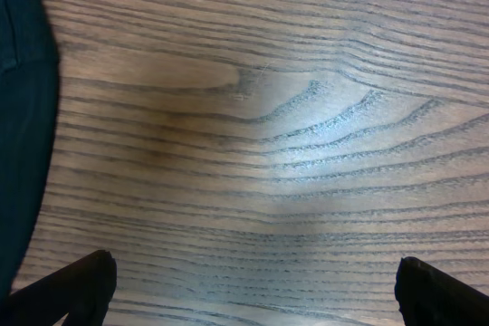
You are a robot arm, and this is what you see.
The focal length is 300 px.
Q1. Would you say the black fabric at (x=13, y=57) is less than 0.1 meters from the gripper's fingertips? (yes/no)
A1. no

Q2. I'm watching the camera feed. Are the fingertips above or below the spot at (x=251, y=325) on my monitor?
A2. above

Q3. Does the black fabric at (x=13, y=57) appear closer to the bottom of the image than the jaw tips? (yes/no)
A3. no

